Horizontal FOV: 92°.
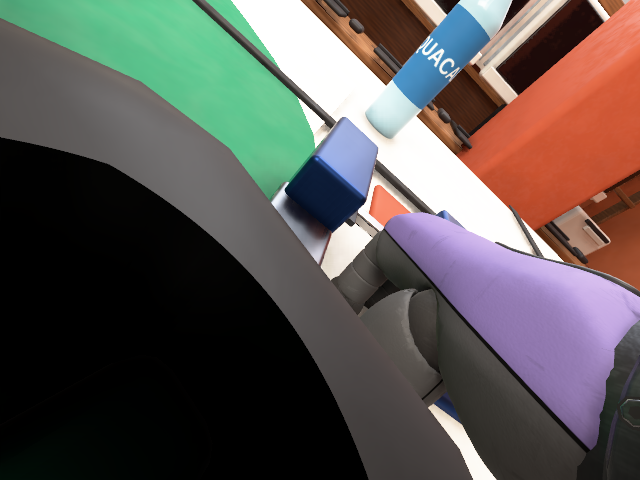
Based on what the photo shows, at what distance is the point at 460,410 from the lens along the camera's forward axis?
6.4 centimetres

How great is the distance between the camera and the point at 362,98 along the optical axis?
654mm

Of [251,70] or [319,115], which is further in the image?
[319,115]

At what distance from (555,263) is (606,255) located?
3.487 metres

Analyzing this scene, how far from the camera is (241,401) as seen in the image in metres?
0.067

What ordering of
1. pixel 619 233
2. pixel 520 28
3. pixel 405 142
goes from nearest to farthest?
1. pixel 405 142
2. pixel 520 28
3. pixel 619 233

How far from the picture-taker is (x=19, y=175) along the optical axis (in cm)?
4.7

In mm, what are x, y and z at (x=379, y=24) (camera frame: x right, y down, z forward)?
(504, -1825, 2599)

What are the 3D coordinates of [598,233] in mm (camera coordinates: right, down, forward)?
(2004, -47, 2209)

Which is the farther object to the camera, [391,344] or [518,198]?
[518,198]

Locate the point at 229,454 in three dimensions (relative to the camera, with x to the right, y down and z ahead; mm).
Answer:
(-22, 53, 75)

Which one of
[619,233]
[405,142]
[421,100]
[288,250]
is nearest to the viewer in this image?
[288,250]

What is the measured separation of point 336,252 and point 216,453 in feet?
0.621

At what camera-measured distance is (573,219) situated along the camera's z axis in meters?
2.243

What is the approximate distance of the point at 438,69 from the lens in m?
0.492

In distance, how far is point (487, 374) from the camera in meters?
0.056

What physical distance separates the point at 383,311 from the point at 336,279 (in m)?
0.064

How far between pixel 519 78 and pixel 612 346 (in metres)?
2.314

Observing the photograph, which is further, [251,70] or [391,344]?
[251,70]

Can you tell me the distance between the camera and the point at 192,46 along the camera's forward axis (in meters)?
0.292

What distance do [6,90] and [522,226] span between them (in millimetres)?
1146

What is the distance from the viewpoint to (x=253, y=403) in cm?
6.4

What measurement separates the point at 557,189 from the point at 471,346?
175.7cm
